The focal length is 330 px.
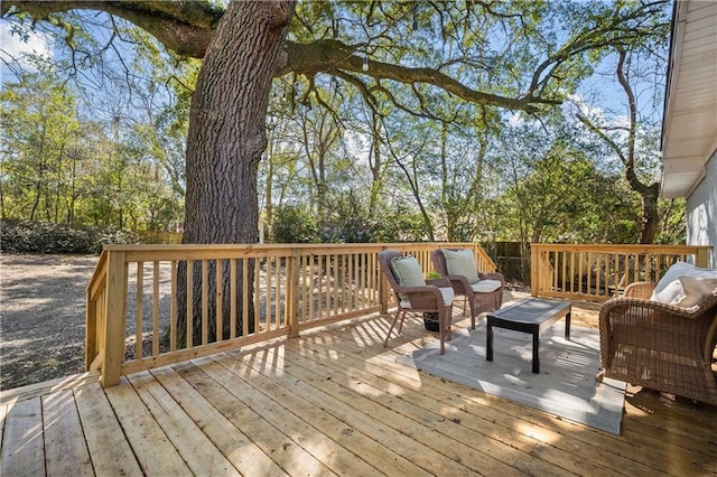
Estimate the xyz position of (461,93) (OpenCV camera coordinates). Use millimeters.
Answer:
(1863, -2637, 5953)

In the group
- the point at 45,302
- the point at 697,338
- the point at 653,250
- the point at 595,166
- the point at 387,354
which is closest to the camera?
the point at 697,338

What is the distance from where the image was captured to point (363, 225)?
919 cm

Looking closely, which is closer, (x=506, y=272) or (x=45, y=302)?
(x=45, y=302)

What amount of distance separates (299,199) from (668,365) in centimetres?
1111

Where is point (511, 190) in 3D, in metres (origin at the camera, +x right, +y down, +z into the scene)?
(3.64, -1.13, 7.79)

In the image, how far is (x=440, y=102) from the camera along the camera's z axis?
7691 mm

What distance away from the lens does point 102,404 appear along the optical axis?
82.1 inches

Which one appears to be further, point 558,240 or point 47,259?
point 47,259

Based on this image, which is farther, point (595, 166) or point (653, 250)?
point (595, 166)

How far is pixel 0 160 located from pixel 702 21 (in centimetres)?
1577

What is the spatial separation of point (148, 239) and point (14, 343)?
34.2 ft

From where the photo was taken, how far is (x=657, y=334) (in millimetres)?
2082

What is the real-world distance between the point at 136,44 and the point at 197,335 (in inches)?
228

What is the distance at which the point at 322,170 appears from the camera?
39.0 ft

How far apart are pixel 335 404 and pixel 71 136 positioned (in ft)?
46.9

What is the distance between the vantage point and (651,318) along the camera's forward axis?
2.09 metres

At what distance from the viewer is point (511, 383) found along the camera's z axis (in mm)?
2416

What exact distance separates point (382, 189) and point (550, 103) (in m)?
5.05

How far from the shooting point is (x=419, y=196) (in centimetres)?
916

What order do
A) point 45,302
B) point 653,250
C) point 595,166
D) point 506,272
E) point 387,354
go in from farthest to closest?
point 506,272 → point 595,166 → point 45,302 → point 653,250 → point 387,354

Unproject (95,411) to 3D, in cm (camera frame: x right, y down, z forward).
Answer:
(-161, 106, 200)

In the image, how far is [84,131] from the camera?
1163 centimetres
